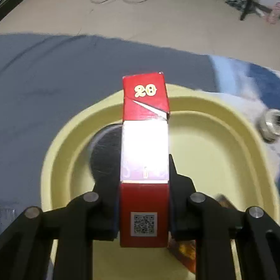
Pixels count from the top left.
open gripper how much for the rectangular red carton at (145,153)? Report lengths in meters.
0.024 meters
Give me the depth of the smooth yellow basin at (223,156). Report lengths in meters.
0.213 meters
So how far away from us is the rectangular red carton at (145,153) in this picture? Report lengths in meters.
0.093 meters
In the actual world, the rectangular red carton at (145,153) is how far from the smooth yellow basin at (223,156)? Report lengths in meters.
0.156 meters
